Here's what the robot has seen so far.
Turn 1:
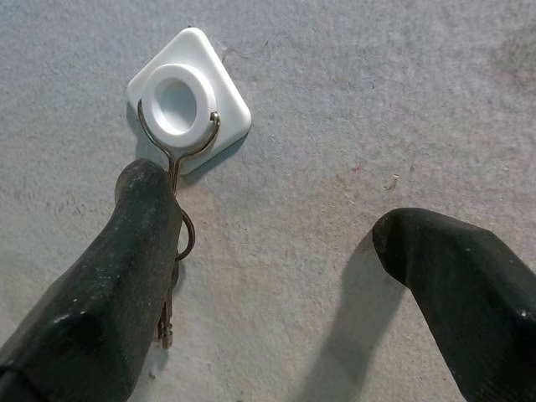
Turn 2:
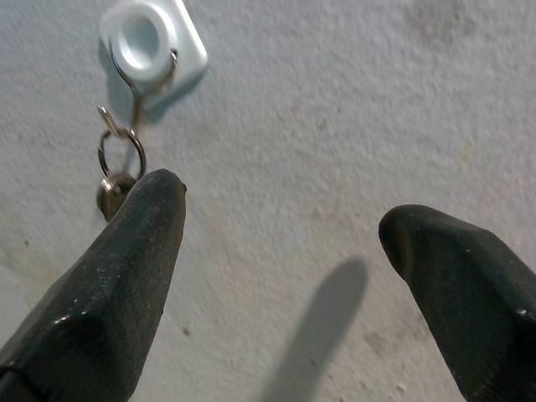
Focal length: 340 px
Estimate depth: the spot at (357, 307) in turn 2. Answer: 0.137 m
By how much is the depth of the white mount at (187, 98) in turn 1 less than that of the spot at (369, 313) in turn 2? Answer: 0.021 m
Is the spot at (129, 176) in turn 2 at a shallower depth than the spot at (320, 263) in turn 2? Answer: no
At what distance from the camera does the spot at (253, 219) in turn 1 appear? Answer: 0.126 m
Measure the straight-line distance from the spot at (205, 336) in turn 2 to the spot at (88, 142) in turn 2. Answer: 0.113 m
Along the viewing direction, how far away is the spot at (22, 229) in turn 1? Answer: 0.177 m
